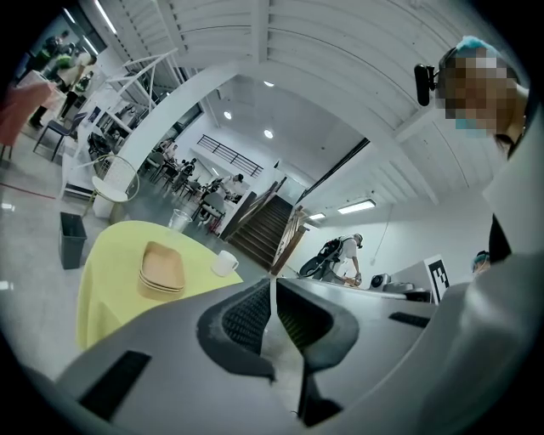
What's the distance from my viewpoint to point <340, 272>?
About 2.3 metres
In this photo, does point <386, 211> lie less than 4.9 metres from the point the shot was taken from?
Yes
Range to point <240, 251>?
About 2.7 metres
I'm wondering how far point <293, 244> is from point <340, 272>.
About 1.1 metres
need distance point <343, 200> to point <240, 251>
About 2.9 metres
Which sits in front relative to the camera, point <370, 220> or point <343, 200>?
Point <370, 220>
